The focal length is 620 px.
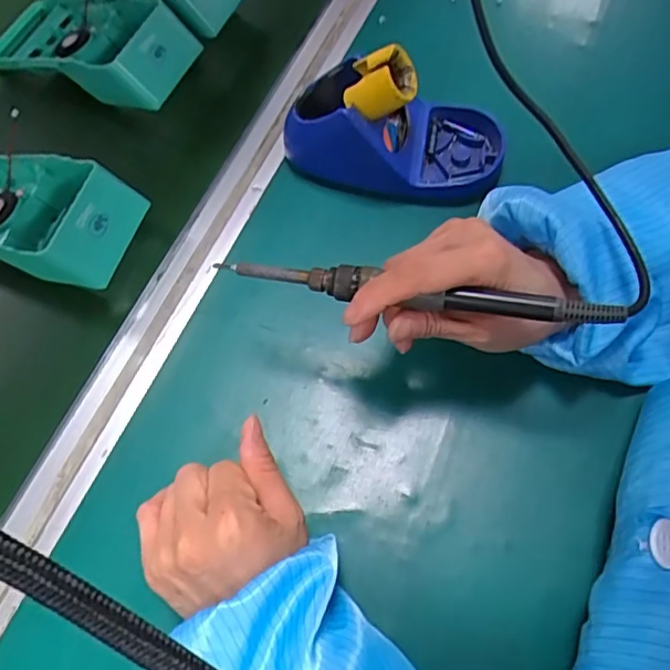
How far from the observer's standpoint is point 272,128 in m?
0.495

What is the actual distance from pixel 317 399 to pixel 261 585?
13.8 cm

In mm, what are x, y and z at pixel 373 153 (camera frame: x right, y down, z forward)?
(26, -125, 425)

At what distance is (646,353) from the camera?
0.392 metres

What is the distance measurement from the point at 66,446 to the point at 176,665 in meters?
0.342

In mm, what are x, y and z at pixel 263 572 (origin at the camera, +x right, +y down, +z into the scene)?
(-34, 113, 294)

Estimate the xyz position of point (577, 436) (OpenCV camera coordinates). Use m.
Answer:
(0.152, 0.064, 0.389)

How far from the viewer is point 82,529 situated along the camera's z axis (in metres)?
0.377

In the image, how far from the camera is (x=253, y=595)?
29.0cm

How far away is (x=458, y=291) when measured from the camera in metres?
0.315

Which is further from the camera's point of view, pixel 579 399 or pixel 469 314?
pixel 579 399

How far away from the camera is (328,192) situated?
0.468m

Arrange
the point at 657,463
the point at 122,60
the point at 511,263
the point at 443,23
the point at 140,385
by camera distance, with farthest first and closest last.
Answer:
the point at 443,23 → the point at 122,60 → the point at 140,385 → the point at 511,263 → the point at 657,463

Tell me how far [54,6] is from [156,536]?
19.18 inches

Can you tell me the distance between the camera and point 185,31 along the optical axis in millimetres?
503

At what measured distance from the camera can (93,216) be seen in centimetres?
42.3

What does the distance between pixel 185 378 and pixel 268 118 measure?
235 mm

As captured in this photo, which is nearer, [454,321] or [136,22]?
[454,321]

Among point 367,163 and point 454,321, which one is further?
point 367,163

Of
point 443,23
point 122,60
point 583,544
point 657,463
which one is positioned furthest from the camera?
point 443,23

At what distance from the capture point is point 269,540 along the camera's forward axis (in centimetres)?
30.3

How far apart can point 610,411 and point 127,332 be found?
33.0 centimetres

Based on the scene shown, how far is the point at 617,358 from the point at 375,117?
0.224m
